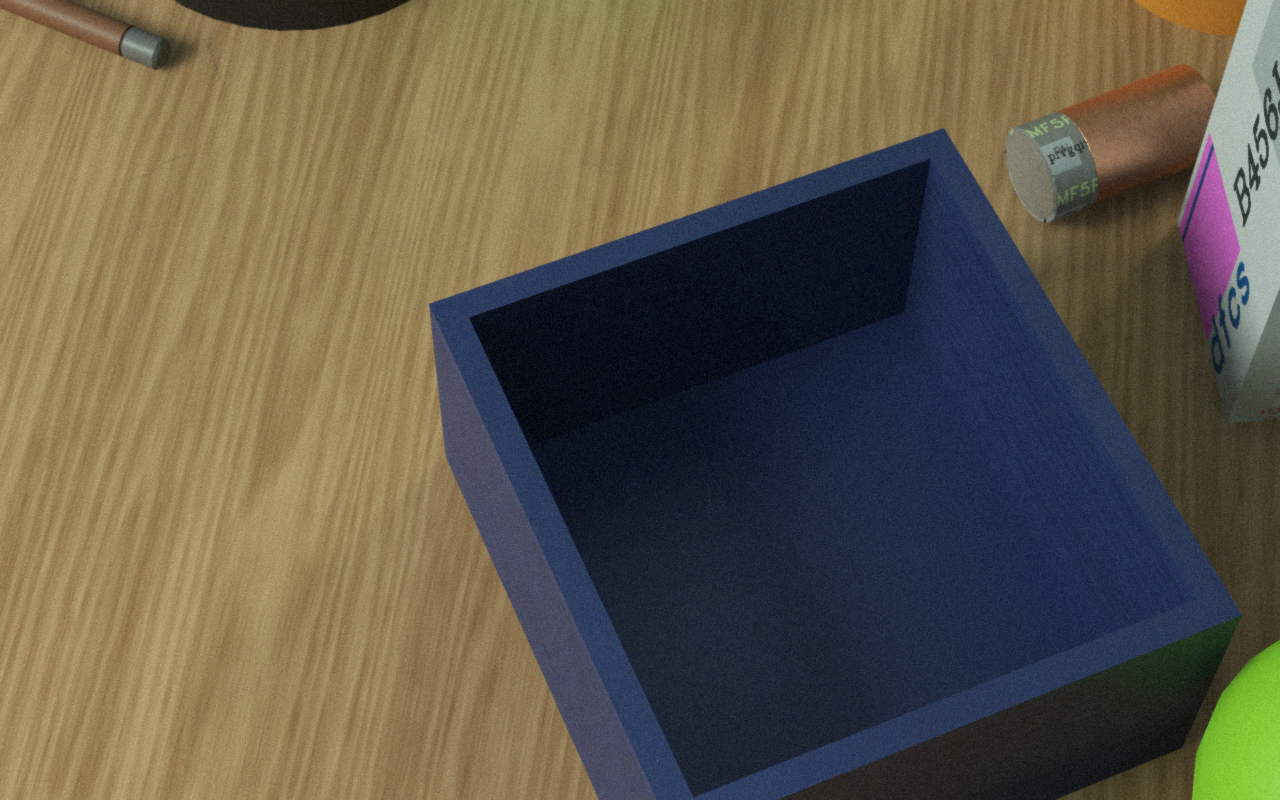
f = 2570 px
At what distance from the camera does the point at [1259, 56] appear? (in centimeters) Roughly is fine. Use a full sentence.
The estimated depth of the point at [1259, 56] from the camera is 59 cm.
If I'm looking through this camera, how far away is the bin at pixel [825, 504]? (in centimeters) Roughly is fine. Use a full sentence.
The depth at the bin at pixel [825, 504] is 62 cm.
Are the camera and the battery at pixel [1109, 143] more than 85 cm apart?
No.
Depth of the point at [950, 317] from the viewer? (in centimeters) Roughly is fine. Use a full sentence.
Seen from the camera, the point at [950, 317] lies at a depth of 62 cm.
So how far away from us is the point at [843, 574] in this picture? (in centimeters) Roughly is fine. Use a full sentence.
The photo places the point at [843, 574] at a depth of 61 cm.
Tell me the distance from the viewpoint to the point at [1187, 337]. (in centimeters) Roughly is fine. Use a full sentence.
The distance between the lens and the point at [1187, 337] is 65 cm.
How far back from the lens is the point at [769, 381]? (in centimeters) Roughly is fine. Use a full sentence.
The point at [769, 381] has a depth from the camera of 64 cm.
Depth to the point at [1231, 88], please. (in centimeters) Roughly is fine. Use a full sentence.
The point at [1231, 88] lies at roughly 61 cm from the camera.
